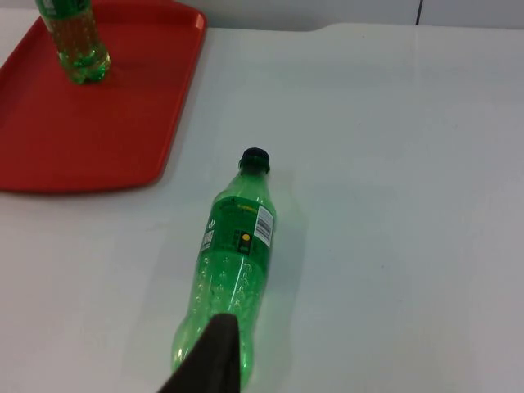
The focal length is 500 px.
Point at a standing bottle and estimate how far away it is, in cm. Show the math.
Location: (74, 42)
Edges: (55, 44), (97, 30)
Size in pixels = sqrt((97 - 55)^2 + (44 - 30)^2) = 44 px
True size: about 5.3 cm
Distance = focal length * true size / size in pixels = 500 * 5.3 / 44 = 60.2 cm
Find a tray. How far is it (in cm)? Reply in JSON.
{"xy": [91, 123], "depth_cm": 60.5}
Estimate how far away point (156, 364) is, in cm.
40.8
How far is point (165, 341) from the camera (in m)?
0.421
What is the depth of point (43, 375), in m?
0.408
